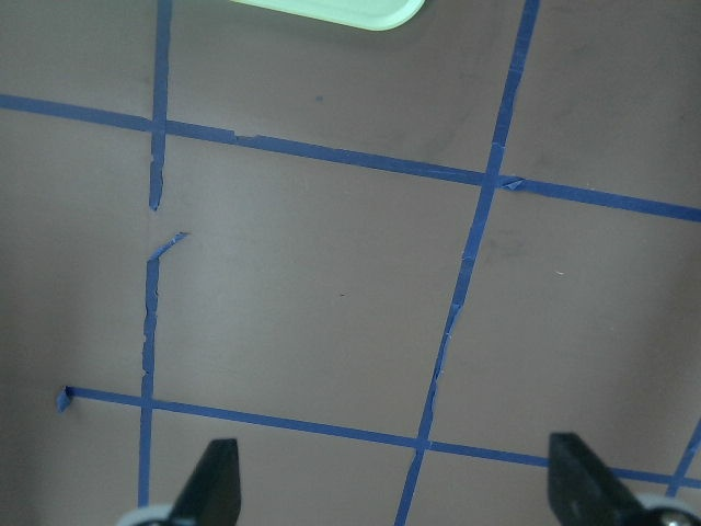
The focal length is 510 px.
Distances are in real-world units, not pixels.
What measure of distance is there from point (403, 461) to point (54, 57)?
0.422m

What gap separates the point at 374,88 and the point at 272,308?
0.609ft

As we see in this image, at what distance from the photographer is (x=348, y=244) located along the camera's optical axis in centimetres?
39.2

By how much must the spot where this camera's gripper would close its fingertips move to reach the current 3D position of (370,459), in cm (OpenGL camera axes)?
(0.5, -11.7, -29.6)

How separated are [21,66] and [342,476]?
1.358 feet

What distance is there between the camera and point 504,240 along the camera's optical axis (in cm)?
38.8

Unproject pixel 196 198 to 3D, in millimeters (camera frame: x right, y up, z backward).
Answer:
(-116, 50, -382)

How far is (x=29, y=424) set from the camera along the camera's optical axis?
1.481 ft

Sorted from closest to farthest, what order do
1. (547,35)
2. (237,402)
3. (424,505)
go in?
(547,35) → (237,402) → (424,505)

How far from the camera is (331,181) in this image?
14.80 inches

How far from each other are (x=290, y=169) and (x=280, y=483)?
0.288 meters

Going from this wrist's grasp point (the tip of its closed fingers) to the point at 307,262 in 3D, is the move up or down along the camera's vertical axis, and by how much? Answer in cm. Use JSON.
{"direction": "up", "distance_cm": 6.0}

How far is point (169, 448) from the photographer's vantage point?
0.456m

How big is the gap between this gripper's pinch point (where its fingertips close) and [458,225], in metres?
0.251

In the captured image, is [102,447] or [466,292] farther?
[102,447]

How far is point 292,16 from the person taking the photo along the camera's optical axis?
0.341 meters

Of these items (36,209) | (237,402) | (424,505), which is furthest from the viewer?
(424,505)

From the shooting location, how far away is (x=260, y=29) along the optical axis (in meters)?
0.343

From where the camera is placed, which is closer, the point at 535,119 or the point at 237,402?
the point at 535,119

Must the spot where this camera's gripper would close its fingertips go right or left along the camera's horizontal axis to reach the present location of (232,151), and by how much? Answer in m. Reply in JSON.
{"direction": "left", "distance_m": 0.099}

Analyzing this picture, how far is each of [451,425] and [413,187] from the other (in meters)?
0.212

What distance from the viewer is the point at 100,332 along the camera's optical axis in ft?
1.378

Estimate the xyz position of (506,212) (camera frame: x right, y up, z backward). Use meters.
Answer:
(0.116, 0.040, -0.381)

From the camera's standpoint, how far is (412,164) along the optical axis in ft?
1.218

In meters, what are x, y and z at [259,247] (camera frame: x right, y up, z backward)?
(-0.072, 0.014, -0.394)

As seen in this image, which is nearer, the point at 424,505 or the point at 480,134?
the point at 480,134
